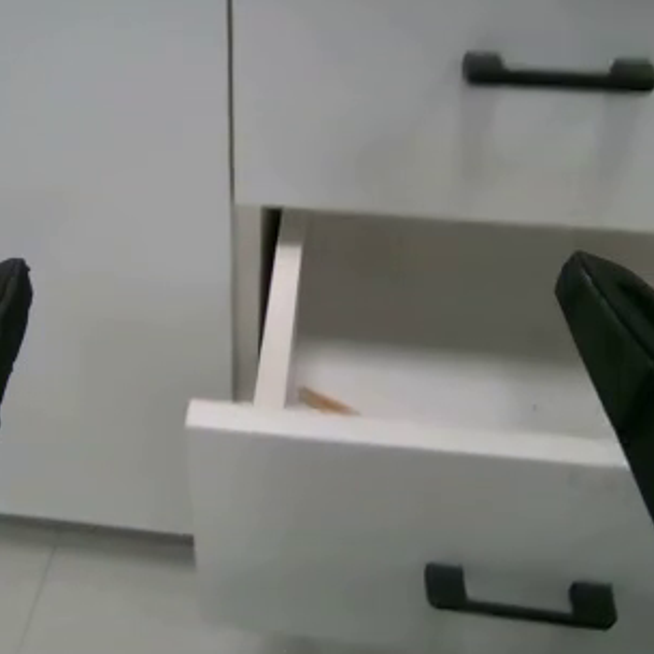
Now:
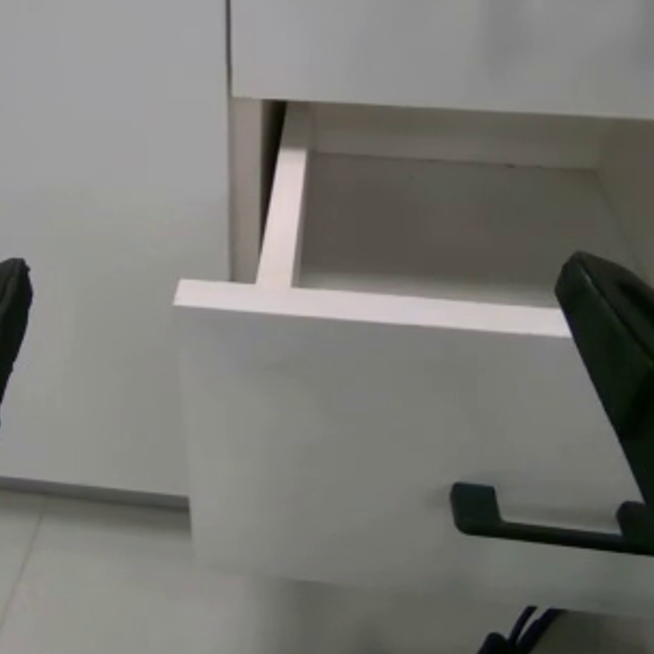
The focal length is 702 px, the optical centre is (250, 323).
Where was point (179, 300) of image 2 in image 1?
[190, 420]
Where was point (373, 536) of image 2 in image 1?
[358, 602]
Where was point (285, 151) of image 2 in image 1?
[282, 249]
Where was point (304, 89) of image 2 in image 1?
[301, 196]
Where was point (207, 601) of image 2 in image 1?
[208, 632]
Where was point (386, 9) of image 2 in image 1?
[372, 138]
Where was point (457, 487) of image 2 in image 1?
[429, 567]
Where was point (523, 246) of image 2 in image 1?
[502, 312]
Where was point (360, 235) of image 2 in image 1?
[351, 301]
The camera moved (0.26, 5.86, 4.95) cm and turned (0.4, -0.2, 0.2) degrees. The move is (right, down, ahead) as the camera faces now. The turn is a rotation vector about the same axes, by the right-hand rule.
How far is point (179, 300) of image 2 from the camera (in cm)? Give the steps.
In image 1: (190, 420)
Lens distortion: small
Corrected for the turn = (190, 420) rotated by (-0.4, 0.2, -0.2) degrees = (193, 425)
Shift in y = 425 − 300 = 125 px
Pixels from centre = 425 − 323 = 102 px
Depth = (focal length × move down − pixels from centre × move ahead) ÷ shift = (702 × 5.86 − 102 × 4.95) ÷ 125 = (4113.72 − 504.9) ÷ 125 = 3608.82 ÷ 125 = 28.9 cm
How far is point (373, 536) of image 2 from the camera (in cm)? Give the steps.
In image 1: (358, 602)
Lens distortion: small
Corrected for the turn = (358, 602) rotated by (-0.4, 0.2, -0.2) degrees = (362, 607)
Shift in y = 607 − 536 = 71 px
Pixels from centre = 607 − 323 = 284 px
Depth = (focal length × move down − pixels from centre × move ahead) ÷ shift = (702 × 5.86 − 284 × 4.95) ÷ 71 = (4113.72 − 1405.8) ÷ 71 = 2707.92 ÷ 71 = 38.1 cm
